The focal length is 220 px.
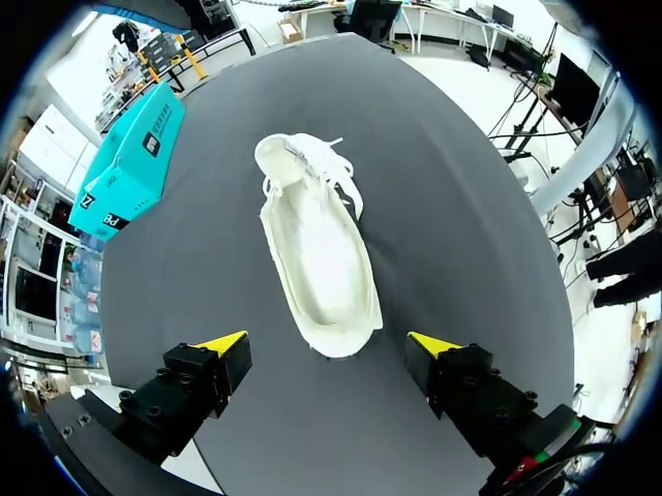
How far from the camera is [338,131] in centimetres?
33.9

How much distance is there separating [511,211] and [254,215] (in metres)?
0.403

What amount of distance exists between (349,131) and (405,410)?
1.397 feet

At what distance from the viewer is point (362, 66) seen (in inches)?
16.41

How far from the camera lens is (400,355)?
0.224 m

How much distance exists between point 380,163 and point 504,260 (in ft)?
0.768

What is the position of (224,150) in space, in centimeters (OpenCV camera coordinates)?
(-21.1, -20.9, 37.1)

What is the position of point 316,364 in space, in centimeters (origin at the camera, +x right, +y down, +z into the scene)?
(-1.6, 13.1, 23.5)

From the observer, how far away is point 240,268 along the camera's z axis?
11.24 inches

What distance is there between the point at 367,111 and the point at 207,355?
0.436 m

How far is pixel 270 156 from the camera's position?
0.153 meters

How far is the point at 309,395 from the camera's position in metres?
0.223

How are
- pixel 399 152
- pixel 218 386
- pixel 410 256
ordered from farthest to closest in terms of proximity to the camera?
pixel 399 152
pixel 410 256
pixel 218 386

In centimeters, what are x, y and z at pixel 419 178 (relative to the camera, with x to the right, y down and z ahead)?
(13.2, -11.0, 28.9)

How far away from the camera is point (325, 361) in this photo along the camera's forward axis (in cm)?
23.5

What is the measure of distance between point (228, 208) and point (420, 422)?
414mm

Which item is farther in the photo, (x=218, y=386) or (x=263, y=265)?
(x=263, y=265)

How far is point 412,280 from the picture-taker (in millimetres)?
249

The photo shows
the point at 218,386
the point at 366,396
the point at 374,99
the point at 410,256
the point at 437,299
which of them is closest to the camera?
the point at 218,386

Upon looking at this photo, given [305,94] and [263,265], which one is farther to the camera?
[305,94]

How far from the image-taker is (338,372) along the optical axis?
0.228 metres

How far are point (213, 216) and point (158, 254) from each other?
14.4 cm

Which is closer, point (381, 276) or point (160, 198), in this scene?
point (381, 276)
